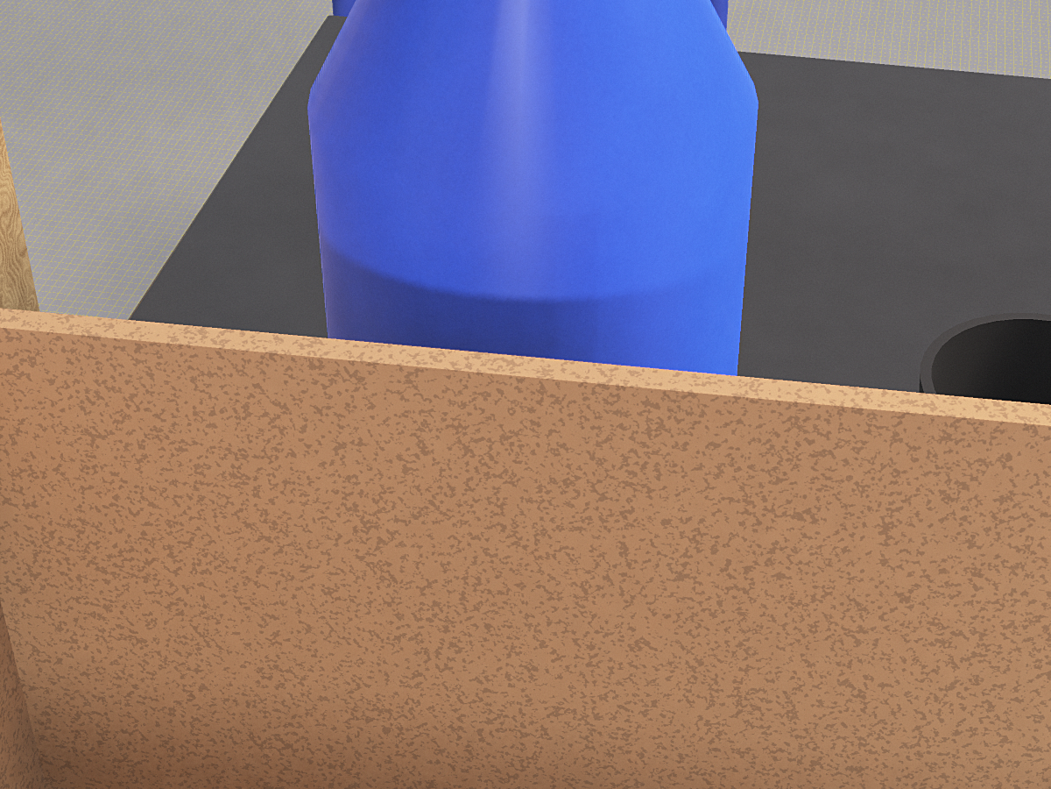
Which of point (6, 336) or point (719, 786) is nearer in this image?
point (6, 336)

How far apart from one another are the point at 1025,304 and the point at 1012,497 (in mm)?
420

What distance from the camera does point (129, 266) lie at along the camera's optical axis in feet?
8.045

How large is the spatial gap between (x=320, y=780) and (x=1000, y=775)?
0.137 meters

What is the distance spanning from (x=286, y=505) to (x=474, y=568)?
3.6 cm

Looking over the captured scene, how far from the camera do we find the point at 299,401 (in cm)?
32.0

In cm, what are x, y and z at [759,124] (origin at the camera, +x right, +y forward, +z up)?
(10.5, 82.3, 12.1)

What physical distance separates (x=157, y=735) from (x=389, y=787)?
0.162 ft

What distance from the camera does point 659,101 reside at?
0.329 meters

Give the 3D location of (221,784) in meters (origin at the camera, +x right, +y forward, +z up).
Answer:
(-0.064, 0.388, -0.082)

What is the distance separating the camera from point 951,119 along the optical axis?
0.825 meters

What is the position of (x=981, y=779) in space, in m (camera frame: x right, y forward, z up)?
(0.087, 0.349, -0.073)

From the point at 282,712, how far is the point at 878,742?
11.8cm

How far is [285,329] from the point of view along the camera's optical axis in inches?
27.56

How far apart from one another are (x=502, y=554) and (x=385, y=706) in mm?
50

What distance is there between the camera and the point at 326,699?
366mm

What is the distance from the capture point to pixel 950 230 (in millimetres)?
752

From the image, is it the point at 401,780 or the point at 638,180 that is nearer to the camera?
the point at 638,180

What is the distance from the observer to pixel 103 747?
0.387m

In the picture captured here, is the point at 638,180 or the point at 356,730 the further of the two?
the point at 356,730

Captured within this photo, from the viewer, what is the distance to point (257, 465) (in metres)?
0.331
